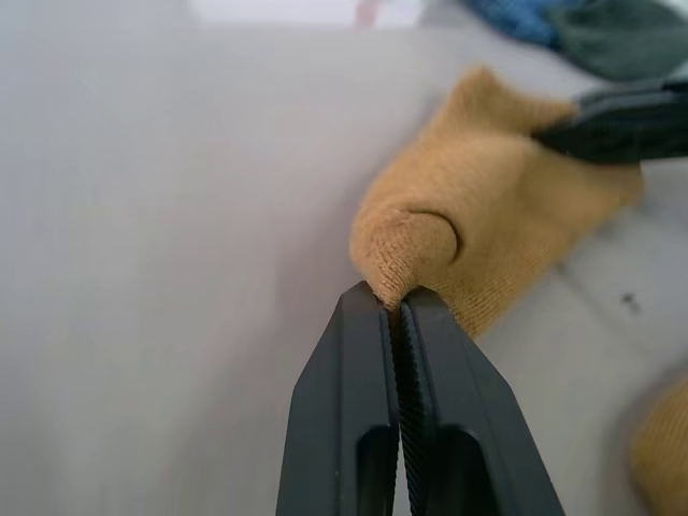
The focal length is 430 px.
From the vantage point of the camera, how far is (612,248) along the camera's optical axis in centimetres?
17.1

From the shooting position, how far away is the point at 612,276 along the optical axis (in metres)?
0.159

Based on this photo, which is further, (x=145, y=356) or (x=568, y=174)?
(x=568, y=174)

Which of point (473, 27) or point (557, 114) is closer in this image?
point (557, 114)

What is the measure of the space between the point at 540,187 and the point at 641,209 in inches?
2.81

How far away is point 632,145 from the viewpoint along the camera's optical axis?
0.172m

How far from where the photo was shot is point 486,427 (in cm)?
6.0

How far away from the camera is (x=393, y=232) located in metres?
0.097

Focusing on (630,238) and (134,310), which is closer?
(134,310)

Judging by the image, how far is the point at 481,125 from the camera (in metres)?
0.175

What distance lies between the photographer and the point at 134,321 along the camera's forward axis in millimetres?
97

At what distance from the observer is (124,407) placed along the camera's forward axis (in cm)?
8.5

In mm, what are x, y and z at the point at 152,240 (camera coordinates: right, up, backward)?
(-50, 5, -111)

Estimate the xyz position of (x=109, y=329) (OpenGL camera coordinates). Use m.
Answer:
(-0.052, -0.016, -0.094)

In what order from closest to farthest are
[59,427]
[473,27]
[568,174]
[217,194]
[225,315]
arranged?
[59,427] → [225,315] → [217,194] → [568,174] → [473,27]

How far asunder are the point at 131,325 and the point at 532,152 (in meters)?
0.159

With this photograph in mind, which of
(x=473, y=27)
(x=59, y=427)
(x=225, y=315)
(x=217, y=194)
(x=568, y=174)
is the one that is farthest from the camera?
(x=473, y=27)

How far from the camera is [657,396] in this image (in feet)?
0.423

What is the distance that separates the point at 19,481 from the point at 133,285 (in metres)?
0.044

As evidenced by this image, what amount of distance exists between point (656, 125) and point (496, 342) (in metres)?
0.120

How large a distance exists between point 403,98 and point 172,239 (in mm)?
127

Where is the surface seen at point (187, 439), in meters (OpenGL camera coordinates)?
(-0.031, -0.036, -0.085)
